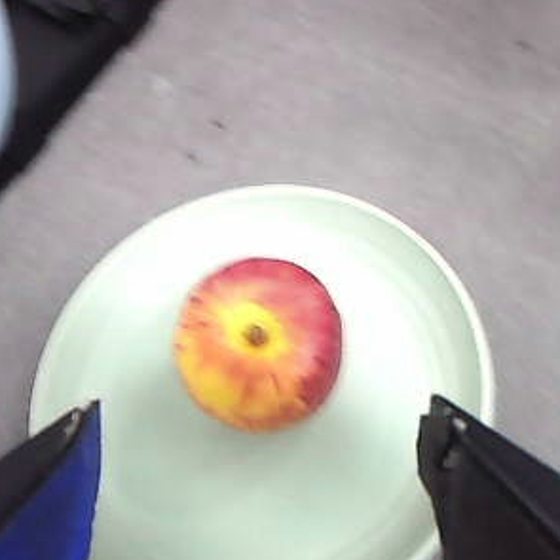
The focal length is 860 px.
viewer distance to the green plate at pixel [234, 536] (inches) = 14
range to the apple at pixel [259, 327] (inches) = 13
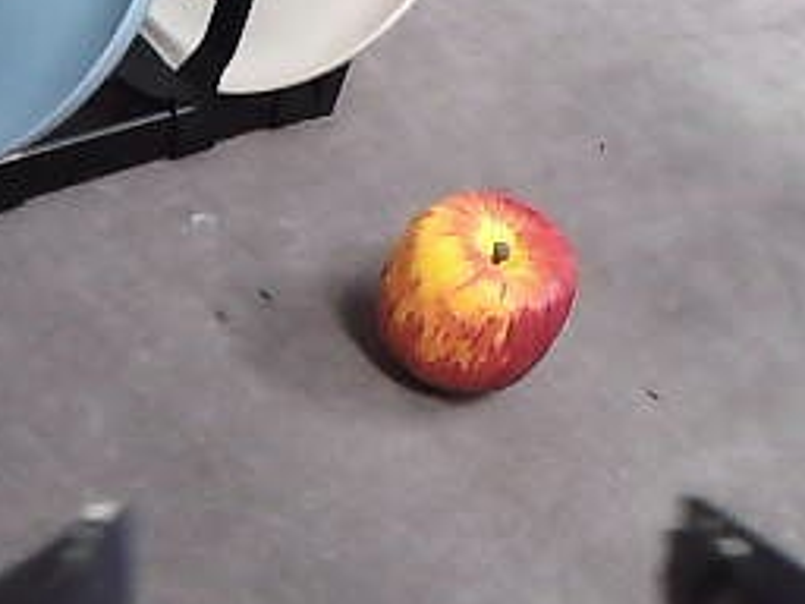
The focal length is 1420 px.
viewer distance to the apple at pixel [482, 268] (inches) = 20
